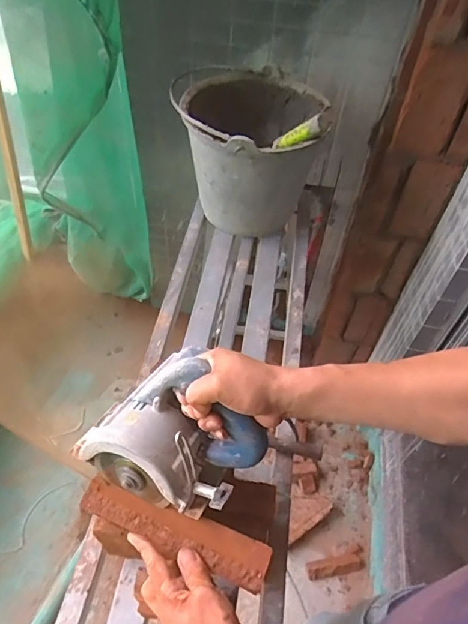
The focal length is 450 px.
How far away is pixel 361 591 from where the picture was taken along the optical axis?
126.5cm

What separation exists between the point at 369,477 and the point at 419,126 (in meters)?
1.08

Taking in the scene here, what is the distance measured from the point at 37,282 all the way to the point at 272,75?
1137 millimetres

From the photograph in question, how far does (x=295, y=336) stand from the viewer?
0.86 m

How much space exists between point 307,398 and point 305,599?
1.07 metres

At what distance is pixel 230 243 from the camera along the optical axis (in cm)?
103.5

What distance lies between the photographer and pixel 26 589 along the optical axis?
121.1 centimetres

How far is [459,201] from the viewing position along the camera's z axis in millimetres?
1067

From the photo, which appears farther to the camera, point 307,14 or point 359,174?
point 359,174

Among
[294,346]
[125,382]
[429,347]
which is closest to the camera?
[294,346]

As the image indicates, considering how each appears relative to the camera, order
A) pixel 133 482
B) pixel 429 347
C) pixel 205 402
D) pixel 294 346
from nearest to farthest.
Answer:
pixel 205 402, pixel 133 482, pixel 294 346, pixel 429 347

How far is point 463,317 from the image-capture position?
1.10 m

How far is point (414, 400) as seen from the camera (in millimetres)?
414

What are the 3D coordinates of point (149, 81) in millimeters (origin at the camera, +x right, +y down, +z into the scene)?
(-213, -579, 1140)

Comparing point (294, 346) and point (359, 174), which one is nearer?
point (294, 346)

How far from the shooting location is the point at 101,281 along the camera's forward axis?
1.65 m

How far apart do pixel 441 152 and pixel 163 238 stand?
928mm

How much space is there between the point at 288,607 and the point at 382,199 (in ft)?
3.61

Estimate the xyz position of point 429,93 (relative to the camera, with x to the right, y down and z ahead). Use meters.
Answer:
(0.401, -0.446, 0.942)

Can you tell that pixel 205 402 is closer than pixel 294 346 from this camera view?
Yes

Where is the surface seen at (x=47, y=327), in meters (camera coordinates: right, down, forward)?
(-0.706, 0.061, 1.675)

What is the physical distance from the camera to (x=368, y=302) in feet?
4.66

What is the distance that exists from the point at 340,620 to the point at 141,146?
1199mm
